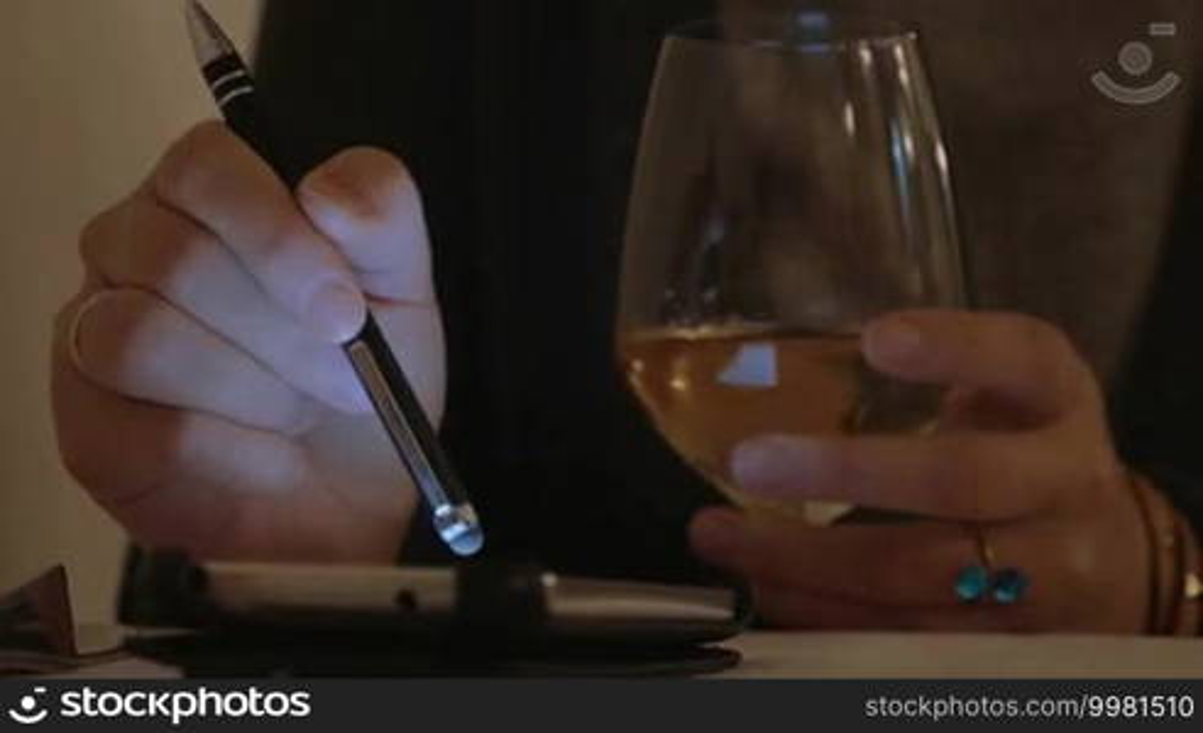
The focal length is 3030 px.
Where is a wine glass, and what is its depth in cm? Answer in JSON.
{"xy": [786, 233], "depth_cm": 74.9}
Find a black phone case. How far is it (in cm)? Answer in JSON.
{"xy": [404, 636], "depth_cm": 65.2}
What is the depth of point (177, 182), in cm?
79.6
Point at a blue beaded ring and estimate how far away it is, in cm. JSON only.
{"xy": [991, 580], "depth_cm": 83.3}
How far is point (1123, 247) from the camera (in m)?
1.031
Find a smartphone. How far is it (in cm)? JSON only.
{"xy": [431, 604], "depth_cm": 64.4}
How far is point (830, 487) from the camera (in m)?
0.787
